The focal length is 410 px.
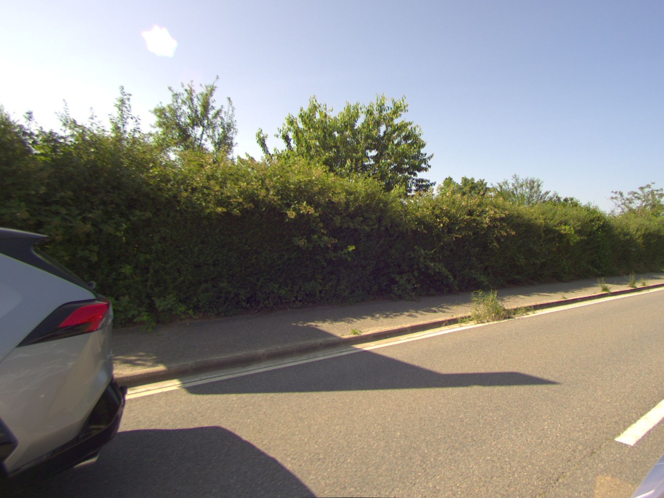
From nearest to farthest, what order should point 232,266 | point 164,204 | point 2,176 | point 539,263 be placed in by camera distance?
point 2,176, point 164,204, point 232,266, point 539,263

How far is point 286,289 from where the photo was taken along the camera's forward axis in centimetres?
896

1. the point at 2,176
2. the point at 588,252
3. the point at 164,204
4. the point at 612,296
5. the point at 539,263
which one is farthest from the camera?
the point at 588,252

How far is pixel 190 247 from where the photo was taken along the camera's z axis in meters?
7.93

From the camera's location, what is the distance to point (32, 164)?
23.2ft

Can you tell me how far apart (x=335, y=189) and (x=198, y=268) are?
11.7ft

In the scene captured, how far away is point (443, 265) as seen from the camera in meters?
11.3

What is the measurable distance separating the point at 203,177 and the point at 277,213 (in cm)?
165

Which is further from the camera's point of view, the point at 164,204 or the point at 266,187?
the point at 266,187

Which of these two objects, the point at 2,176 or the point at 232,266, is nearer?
the point at 2,176

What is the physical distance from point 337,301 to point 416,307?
1.86 m

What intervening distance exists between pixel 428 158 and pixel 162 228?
10164 mm

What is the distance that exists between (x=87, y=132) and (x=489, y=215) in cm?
1120

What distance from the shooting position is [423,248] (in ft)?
38.3

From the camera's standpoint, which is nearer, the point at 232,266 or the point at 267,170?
the point at 232,266

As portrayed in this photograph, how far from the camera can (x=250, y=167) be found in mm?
9123

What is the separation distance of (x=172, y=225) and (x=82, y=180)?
1.53 meters

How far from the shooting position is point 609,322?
8222mm

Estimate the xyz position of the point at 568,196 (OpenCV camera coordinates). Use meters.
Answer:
(12.31, -2.62, 20.83)

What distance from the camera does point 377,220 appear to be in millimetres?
10782

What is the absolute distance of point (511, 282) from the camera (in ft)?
47.8

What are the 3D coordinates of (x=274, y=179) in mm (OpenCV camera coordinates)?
(-1270, -1476, 9106)

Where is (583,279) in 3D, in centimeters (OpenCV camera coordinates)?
(1072, 124, 1710)
